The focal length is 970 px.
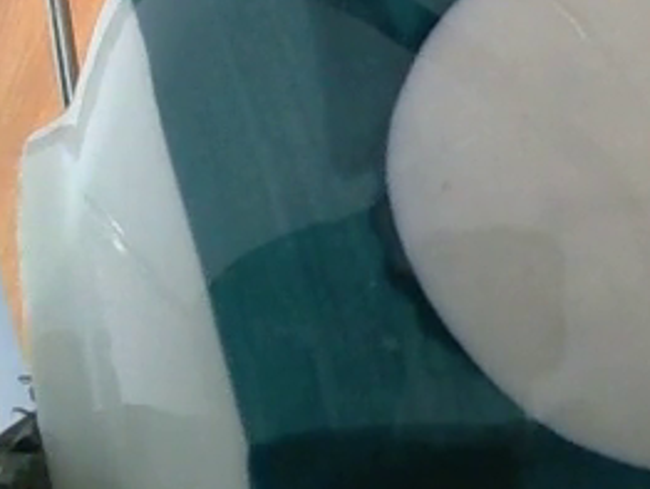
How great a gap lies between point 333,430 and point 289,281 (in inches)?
0.41

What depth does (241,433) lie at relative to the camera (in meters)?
0.069

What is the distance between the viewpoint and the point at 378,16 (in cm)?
6.9

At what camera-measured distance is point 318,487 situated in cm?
6.8

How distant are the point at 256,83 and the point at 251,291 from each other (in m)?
0.015

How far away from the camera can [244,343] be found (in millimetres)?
69

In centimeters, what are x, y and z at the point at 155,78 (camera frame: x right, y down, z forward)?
(-1.3, -1.2, 7.4)

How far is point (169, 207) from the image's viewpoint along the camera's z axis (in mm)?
72

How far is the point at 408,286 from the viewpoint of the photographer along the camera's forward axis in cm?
6.7

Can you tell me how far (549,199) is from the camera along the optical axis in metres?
0.066

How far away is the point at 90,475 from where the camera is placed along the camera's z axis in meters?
0.078

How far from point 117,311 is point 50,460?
1.5 centimetres

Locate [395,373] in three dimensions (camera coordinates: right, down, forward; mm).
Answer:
(5, 9, 67)

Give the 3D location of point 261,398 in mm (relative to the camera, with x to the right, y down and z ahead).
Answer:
(-4, 10, 69)

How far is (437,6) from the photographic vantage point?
69 millimetres

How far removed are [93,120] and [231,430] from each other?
2.6 cm
